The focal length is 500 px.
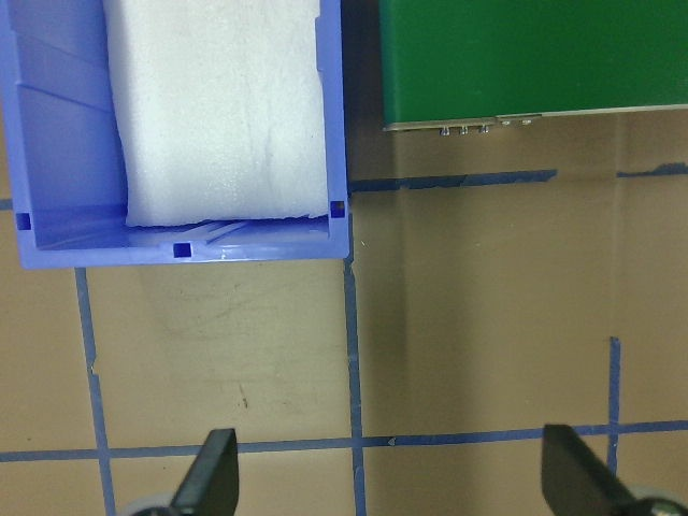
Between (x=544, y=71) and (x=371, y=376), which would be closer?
(x=544, y=71)

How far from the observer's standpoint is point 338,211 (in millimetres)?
298

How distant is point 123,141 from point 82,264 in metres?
0.13

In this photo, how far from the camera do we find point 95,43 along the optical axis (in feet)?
1.23

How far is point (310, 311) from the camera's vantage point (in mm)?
452

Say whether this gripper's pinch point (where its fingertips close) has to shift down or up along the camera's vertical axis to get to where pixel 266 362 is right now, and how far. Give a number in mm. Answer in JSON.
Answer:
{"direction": "down", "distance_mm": 37}

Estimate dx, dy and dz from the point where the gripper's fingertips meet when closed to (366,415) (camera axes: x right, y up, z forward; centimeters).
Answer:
(0.5, -8.8, 30.7)

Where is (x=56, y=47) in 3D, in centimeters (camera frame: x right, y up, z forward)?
(-19.1, 14.0, 32.7)

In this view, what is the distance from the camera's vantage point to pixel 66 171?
13.21 inches

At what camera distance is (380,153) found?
43.0cm

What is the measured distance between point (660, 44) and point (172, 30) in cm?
35.8

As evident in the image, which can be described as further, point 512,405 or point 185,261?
point 512,405

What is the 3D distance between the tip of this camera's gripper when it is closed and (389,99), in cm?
26.3

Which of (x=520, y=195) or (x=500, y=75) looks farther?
(x=520, y=195)

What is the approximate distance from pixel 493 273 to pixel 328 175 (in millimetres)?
216

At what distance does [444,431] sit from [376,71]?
0.33 m

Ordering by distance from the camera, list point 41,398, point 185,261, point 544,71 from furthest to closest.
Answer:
point 41,398, point 544,71, point 185,261

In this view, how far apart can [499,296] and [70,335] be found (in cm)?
39.2

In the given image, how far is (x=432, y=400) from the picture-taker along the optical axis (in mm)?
465

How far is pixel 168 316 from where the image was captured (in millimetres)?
453

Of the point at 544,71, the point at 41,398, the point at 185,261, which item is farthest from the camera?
the point at 41,398

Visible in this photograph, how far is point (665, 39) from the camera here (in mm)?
349

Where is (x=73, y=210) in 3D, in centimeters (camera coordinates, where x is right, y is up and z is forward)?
(-18.8, 3.4, 34.3)

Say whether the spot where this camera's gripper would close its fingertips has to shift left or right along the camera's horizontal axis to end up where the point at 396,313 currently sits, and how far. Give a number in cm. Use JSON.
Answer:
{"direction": "right", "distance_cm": 3.2}

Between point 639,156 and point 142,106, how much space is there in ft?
1.37

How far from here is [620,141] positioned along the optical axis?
1.406 ft

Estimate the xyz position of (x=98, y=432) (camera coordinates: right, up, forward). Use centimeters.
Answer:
(-23.5, -16.3, 47.0)
